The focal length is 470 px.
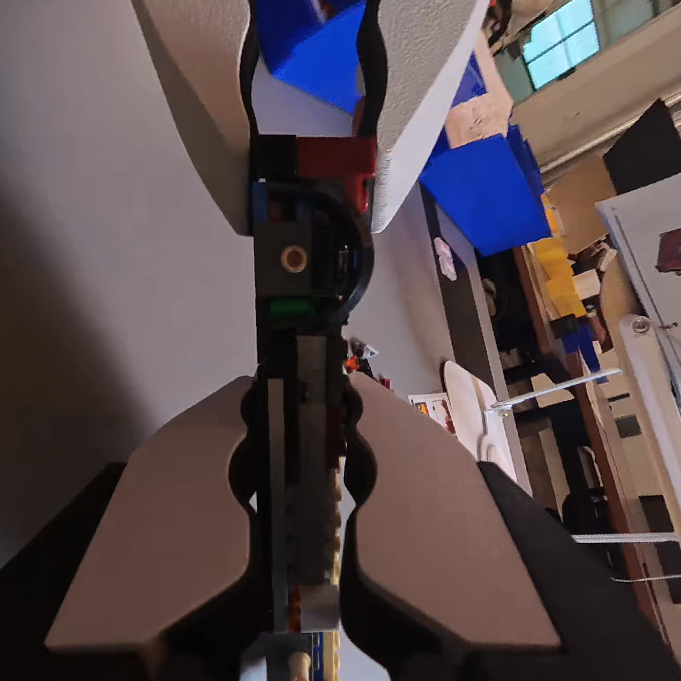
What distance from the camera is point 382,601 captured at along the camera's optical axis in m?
0.064

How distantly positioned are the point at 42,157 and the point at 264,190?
121 millimetres

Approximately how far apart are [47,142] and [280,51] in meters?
0.219

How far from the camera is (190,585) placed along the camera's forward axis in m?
0.064

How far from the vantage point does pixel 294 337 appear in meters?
0.105

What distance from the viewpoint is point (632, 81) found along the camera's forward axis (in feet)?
15.841

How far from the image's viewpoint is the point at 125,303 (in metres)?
0.181

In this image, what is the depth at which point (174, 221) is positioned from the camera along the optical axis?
0.222 m

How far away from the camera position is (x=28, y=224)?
159 millimetres

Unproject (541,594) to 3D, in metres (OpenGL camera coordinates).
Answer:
(0.029, -0.037, -0.067)

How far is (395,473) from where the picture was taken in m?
0.089

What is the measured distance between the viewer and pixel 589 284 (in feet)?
7.204

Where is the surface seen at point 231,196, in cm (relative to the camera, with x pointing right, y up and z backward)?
(-2.7, 3.3, -11.7)

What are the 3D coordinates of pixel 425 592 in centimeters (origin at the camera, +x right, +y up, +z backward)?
(1.2, -3.7, -6.6)
